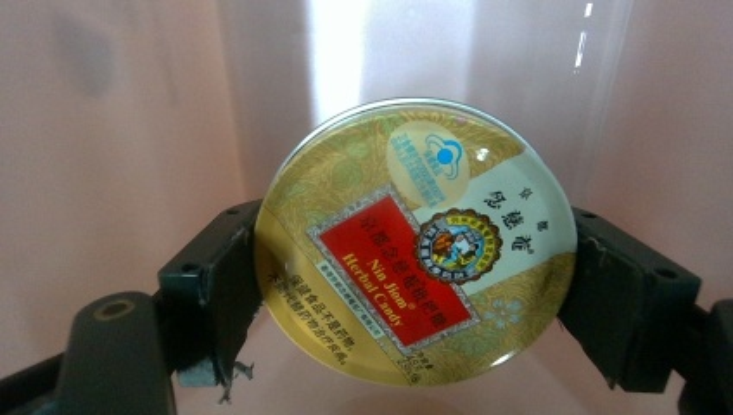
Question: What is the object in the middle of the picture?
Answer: It is a round tin of Nin Jiom herbal candy.

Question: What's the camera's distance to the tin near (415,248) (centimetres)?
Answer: ~7.9 centimeters.

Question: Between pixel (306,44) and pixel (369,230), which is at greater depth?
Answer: Pixel (306,44).

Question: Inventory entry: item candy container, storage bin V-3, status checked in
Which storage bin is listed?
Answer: Bin V-3.

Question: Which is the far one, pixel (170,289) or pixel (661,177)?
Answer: Pixel (661,177).

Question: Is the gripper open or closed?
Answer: Open, around an object.

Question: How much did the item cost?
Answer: Can't tell from the photo.

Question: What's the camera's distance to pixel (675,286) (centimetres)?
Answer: ~6.4 centimeters.

